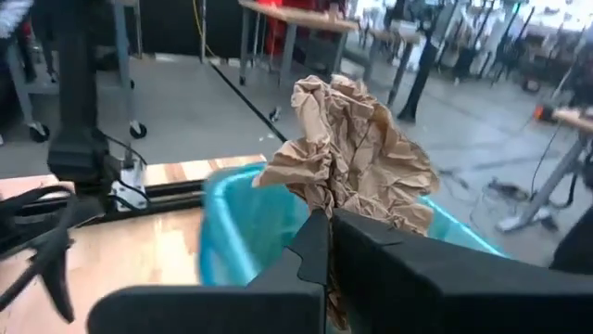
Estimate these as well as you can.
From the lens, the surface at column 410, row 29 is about 128 in away.
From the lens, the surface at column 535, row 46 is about 182 in away.
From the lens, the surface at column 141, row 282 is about 18 in away.
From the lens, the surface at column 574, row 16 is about 168 in away.
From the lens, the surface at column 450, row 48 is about 188 in away.
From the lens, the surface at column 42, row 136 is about 77 in away.
